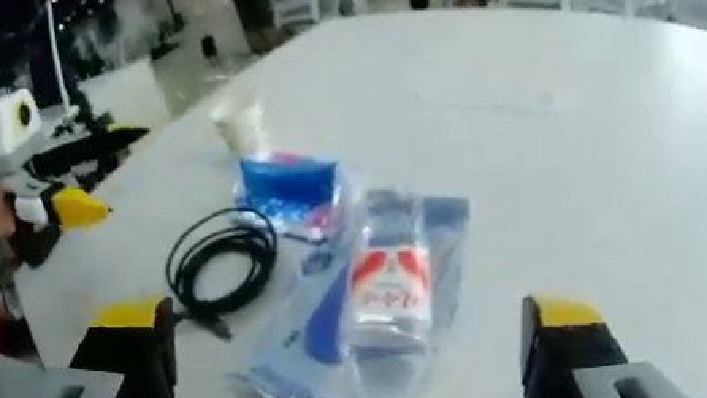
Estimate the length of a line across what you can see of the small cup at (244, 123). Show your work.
Physical size ≈ 5.7 cm
Edges: (217, 128), (261, 121)
Apparent size = √((261 - 217)² + (128 - 121)²) = 45 px
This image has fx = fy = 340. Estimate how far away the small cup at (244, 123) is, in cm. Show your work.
Depth = focal length · physical size / apparent size = 340 · 5.7 / 45 = 43.1 cm
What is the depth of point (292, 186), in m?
0.336
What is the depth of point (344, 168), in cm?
38.6
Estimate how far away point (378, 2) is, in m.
4.310
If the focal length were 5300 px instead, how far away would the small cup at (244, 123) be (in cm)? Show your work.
Depth = focal length · physical size / apparent size = 5300 · 5.7 / 45 = 671.3 cm
